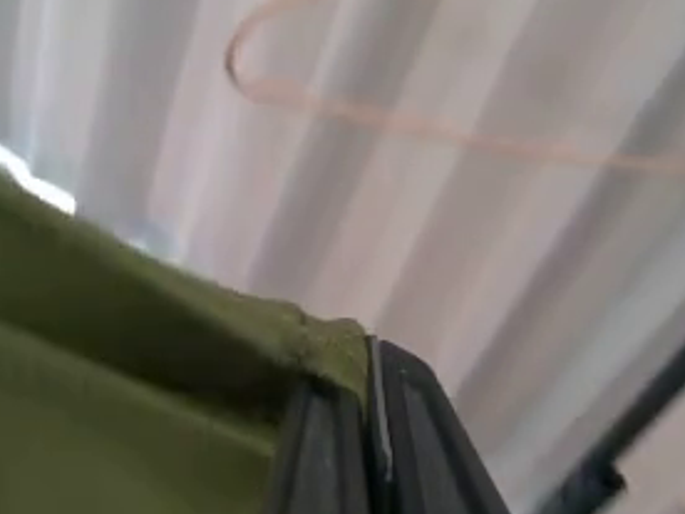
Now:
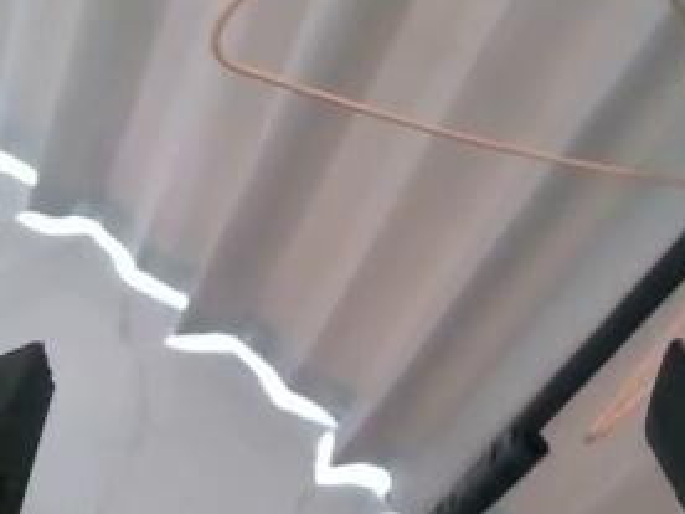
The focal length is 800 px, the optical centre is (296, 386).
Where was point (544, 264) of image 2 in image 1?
[599, 261]
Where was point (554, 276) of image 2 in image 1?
[611, 274]
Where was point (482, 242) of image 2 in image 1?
[532, 242]
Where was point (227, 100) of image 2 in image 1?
[257, 116]
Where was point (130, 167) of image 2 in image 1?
[164, 191]
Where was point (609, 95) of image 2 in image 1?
[658, 81]
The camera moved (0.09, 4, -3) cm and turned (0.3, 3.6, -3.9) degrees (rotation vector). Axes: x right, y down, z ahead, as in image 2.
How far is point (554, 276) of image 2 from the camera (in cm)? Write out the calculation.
Match in image 1: (611, 274)
Lens distortion: small
With the camera's turn undone = (611, 274) rotated by (-0.3, -3.6, 3.9) degrees = (561, 300)
Shift in y = 300 - 276 = 24 px
Pixels from centre = 300 - 386 = -86 px
Depth = (focal length * move down - pixels from centre * move ahead) / shift = (800 * 4 - (-86) * (-3)) / 24 = (3200 - 258) / 24 = 2942 / 24 = 122.6 cm
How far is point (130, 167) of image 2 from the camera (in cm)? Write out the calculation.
Match in image 1: (164, 191)
Lens distortion: small
With the camera's turn undone = (164, 191) rotated by (-0.3, -3.6, 3.9) degrees = (126, 183)
Shift in y = 183 - 167 = 16 px
Pixels from centre = 183 - 386 = -203 px
Depth = (focal length * move down - pixels from centre * move ahead) / shift = (800 * 4 - (-203) * (-3)) / 16 = (3200 - 609) / 16 = 2591 / 16 = 161.9 cm
